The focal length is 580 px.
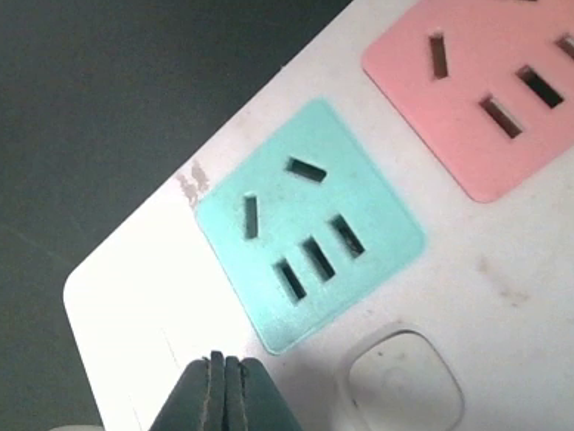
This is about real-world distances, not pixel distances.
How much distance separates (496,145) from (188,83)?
0.098 m

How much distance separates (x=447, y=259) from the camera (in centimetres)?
8.9

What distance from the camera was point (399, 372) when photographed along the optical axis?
3.50 inches

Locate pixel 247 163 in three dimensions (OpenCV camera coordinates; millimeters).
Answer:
(-8, -10, 110)

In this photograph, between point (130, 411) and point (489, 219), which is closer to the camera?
point (489, 219)

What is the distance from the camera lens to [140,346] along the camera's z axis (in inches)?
4.52

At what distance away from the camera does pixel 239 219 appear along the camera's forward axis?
10.8 cm

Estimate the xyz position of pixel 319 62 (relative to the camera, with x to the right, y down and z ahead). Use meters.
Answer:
(0.006, -0.028, 0.106)

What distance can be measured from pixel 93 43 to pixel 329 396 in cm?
14.7

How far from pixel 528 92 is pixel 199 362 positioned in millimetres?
62

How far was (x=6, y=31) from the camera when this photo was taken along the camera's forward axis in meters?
0.219

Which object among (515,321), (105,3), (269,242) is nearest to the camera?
(515,321)

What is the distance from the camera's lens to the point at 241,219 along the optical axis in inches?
4.24

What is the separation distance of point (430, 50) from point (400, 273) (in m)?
0.036

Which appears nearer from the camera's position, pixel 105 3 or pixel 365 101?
pixel 365 101

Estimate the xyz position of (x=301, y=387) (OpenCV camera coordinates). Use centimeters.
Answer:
(0.2, 2.8, 9.6)

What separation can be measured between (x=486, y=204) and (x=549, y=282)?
1.3cm

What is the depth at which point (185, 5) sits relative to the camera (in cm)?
16.8

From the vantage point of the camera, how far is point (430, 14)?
3.78 inches

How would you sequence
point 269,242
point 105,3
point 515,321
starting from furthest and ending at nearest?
point 105,3
point 269,242
point 515,321

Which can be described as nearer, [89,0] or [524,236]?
[524,236]

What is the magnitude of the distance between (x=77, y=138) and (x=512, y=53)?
13.9cm

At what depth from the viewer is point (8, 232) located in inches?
7.66
